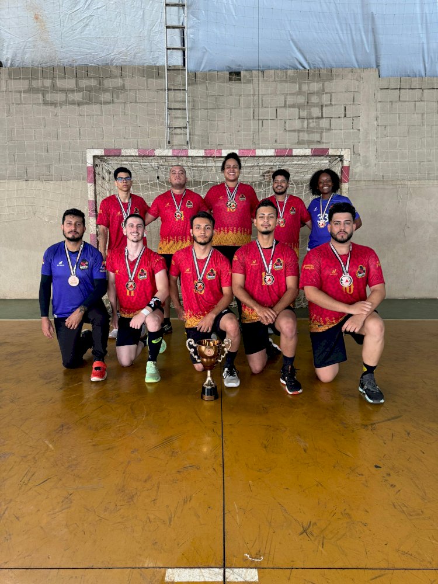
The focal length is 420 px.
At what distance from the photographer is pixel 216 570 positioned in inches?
62.8

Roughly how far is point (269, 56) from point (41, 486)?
696 centimetres

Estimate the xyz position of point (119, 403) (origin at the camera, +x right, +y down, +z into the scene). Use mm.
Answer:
(-734, 820, 3082)

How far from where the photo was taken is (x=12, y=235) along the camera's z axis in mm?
7238

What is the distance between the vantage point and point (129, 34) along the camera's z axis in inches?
265

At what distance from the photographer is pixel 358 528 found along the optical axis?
5.91 feet

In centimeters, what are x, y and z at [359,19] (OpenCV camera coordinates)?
(223, -433, 665)

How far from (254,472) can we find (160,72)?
260 inches

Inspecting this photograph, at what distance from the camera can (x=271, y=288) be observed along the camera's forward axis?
11.8 feet

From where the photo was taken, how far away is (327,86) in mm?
6902

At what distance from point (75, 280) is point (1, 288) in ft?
14.3

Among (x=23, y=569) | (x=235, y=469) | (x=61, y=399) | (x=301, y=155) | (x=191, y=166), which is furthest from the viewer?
(x=191, y=166)

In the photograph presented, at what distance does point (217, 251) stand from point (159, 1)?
17.2ft

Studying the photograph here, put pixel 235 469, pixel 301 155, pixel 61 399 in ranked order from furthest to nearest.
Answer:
pixel 301 155
pixel 61 399
pixel 235 469

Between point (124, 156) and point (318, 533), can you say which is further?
point (124, 156)

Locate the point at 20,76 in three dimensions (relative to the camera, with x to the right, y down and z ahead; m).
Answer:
(-3.29, -3.58, 6.93)

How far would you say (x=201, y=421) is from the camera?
278 centimetres

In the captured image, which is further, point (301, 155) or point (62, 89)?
point (62, 89)

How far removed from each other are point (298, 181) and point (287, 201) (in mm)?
2371

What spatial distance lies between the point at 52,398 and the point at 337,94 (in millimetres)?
6393

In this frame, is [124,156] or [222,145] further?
[222,145]

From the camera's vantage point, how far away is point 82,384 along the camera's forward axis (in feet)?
11.3

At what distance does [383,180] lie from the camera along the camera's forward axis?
706 centimetres
